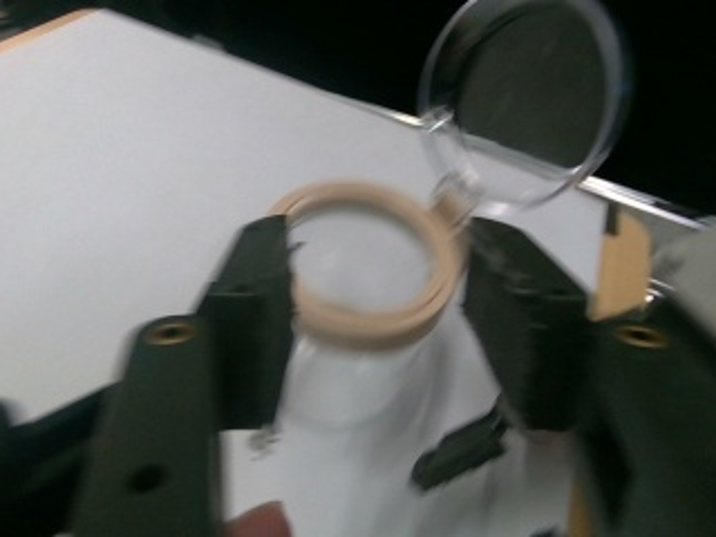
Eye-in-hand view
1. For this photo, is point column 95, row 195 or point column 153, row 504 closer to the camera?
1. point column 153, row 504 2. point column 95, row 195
1. point column 153, row 504
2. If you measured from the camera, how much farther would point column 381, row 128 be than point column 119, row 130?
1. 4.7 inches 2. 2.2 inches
2. 2.2 inches
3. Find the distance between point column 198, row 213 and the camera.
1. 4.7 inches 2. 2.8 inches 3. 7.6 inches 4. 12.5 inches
4. 12.5 inches
